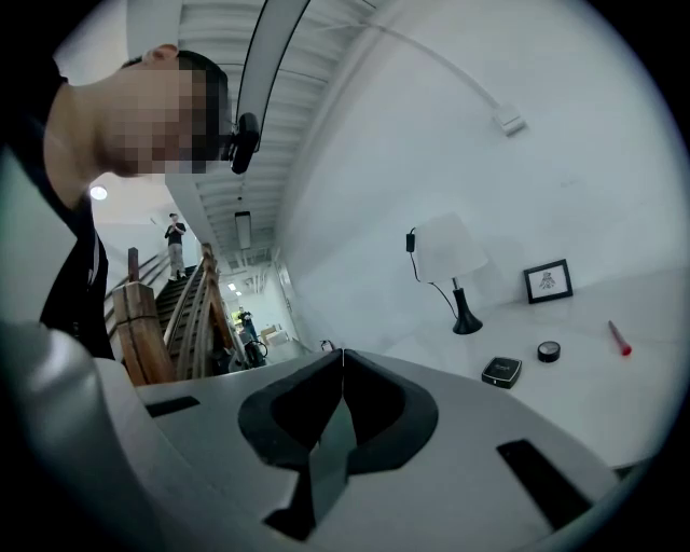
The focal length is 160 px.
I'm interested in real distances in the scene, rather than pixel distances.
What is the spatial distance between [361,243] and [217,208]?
2263 mm

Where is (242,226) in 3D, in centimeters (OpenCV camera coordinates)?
(-149.1, -66.5, 211.8)

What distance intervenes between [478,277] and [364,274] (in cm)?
69.5

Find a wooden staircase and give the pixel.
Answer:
(163, 314)

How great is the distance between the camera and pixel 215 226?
2308mm

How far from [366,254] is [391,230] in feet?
0.90

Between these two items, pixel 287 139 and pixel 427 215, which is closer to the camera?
pixel 427 215

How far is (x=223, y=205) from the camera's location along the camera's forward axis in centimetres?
193.9

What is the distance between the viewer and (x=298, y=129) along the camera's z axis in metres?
1.30

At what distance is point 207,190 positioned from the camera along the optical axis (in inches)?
60.12

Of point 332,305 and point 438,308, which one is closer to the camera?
point 438,308

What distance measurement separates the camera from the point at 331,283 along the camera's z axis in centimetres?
156.1

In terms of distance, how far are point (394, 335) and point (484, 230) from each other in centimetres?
79.4

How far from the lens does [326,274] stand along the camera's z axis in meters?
1.62

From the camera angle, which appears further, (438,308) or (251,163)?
(251,163)

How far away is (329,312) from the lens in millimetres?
1764

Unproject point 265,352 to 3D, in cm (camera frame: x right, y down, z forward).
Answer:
(-181.9, 187.0, 336.9)

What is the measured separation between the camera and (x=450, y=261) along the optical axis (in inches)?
14.86
